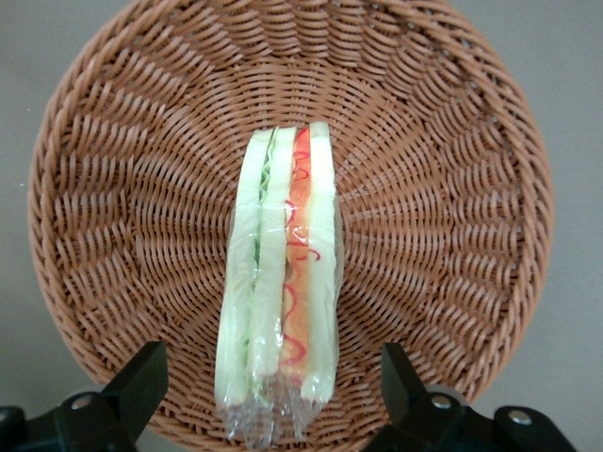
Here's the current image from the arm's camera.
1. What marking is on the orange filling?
a red squiggly line
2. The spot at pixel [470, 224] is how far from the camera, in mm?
229 mm.
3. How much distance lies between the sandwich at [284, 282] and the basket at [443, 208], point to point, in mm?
134 mm.
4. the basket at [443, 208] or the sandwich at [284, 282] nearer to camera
The sandwich.
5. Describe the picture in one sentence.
A plastic-wrapped sandwich lies in a round brown woven basket on a grey surface, with two black gripper fingers at the bottom edge.
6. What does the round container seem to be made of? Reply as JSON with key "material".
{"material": "wicker"}
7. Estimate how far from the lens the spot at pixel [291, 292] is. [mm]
155 mm.
